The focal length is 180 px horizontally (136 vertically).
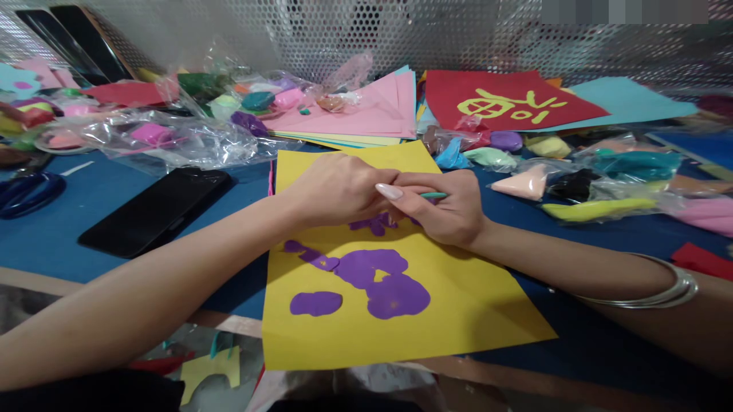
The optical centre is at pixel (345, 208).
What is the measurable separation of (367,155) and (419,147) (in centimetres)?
7.8

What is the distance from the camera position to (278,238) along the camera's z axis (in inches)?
5.58

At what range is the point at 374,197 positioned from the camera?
0.434 ft

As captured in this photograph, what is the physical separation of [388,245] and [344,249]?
44 mm

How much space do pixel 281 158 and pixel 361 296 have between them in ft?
0.77

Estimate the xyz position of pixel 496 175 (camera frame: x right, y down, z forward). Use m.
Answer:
(0.205, -0.059, 0.247)

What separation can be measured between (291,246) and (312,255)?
0.93 inches

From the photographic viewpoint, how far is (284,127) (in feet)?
1.06

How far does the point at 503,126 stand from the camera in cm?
28.5

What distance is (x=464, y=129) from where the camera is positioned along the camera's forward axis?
26.6 centimetres

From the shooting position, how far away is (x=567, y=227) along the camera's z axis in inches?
7.59

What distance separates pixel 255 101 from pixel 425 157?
33.1cm

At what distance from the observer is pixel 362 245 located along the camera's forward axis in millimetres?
179

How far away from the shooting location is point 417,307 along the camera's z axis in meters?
0.14

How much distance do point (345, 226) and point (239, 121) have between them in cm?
25.2

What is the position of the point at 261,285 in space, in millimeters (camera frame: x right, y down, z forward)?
(-73, 88, 157)

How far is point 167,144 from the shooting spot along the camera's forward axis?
250mm

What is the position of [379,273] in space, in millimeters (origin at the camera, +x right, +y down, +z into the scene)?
(30, 76, 160)
